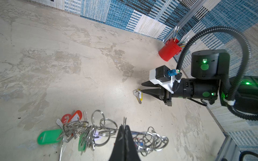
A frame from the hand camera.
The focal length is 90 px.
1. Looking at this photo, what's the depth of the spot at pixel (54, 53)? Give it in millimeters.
around 279 mm
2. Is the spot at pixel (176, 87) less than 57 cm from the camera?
yes
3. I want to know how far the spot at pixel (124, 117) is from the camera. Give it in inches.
around 10.9 in
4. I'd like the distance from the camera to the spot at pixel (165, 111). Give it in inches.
around 14.8 in
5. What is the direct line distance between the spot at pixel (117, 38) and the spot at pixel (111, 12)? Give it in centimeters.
around 14.0 cm
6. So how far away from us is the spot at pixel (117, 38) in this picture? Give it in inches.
around 19.0 in
